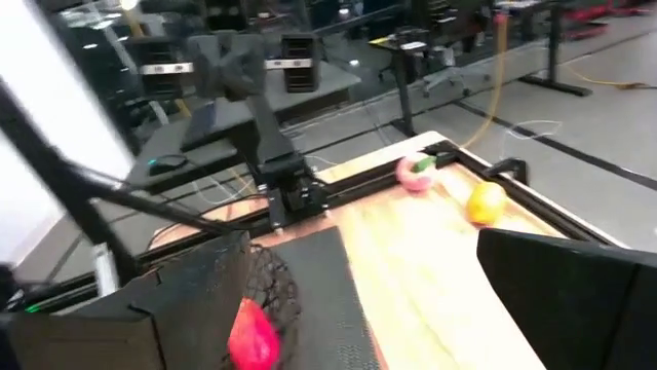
- Quick one: depth of point (358, 229)? In centimeters, please. Format: JSON
- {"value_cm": 63.2}
- Estimate the true distance between point (81, 204) and point (171, 169). In centimeters, please. Format: JSON
- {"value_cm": 39.9}
- I'd like the distance from the camera to point (125, 127). In centimeters, please. Format: JSON
- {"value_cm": 342.3}
- Measure point (554, 285) to point (358, 229), straight line. In centimeters, please. Format: JSON
- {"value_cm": 56.3}
- Point (518, 72) — depth? In centimeters, please. Format: JSON
- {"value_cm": 347.4}
- What is the depth value of point (81, 204)? In centimeters, please. Format: JSON
- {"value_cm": 57.9}
- Let me know the depth of point (639, 236). In centimeters, please. Format: JSON
- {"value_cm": 144.9}
- Compared with point (554, 285), is point (171, 169) closer to the camera? Format: JSON
- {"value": false}
